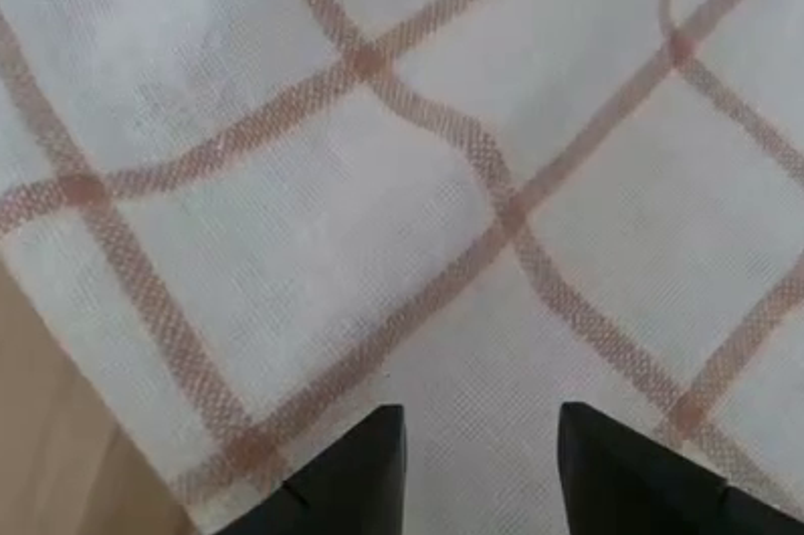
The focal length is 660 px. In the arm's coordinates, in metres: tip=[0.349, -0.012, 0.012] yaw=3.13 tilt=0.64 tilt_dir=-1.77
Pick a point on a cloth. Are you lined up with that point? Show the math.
Cloth: at (475, 188)
Where the gripper would land if lowered vertically: (469, 448)
Error right in the picture: about 0.001 m
Error up in the picture: about 0.053 m
Picture right, in the arm's axes = (cos(yaw), sin(yaw)) = (cos(3.13), sin(3.13)) = (-1.000, 0.012)
Picture up, in the arm's axes = (-sin(yaw), cos(yaw)) = (-0.012, -1.000)
Move = error right * picture right + error up * picture up = 0.001 * (-1.000, 0.012) + 0.053 * (-0.012, -1.000) = (-0.002, -0.053) m
Target = tip + move = (0.349, -0.012) + (-0.002, -0.053) = (0.347, -0.065) m
Length of the move = sqrt((-0.002)^2 + (-0.053)^2) = 0.053 m
Lined up (within 0.02 m)? 0.053 >= 0.02, so no
